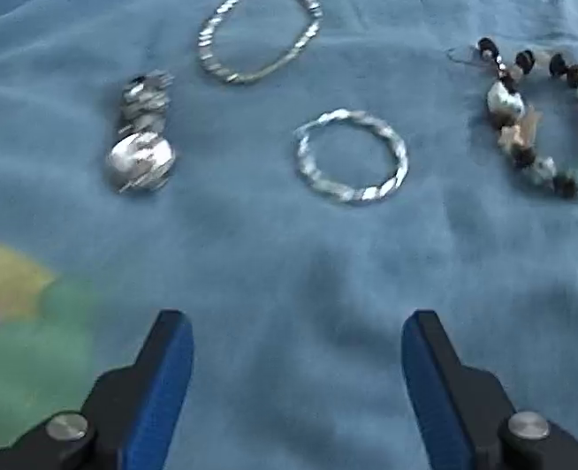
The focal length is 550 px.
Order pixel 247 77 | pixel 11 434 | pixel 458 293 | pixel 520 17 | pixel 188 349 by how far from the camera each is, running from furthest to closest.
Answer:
1. pixel 520 17
2. pixel 247 77
3. pixel 458 293
4. pixel 11 434
5. pixel 188 349

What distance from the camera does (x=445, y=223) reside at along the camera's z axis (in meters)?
0.183

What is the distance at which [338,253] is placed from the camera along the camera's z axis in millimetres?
175

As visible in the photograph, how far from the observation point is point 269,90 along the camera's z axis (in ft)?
0.674

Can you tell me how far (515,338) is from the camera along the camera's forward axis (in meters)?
0.163

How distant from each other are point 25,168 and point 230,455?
0.123 meters

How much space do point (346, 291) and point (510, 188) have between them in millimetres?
76

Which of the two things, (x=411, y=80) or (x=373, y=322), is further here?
(x=411, y=80)

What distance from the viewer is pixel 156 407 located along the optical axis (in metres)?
0.089

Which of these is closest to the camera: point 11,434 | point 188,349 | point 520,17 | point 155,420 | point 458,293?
point 155,420

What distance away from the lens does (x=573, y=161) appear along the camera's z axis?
0.197 m

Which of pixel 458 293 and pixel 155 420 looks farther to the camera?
pixel 458 293

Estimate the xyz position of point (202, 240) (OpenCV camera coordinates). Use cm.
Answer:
(-2.8, 0.2, 17.5)

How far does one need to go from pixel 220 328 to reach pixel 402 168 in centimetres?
8.6

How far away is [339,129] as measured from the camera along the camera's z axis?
19.9 centimetres

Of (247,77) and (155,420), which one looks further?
(247,77)

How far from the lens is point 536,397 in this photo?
0.506ft

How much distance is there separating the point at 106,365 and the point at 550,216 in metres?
0.160

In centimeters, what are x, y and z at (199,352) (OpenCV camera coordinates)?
(-2.6, 3.5, 15.7)

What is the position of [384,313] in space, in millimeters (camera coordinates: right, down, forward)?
(30, 25, 166)

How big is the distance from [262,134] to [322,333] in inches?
3.02

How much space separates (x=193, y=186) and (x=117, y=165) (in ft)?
0.097

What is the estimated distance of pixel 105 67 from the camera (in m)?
0.206
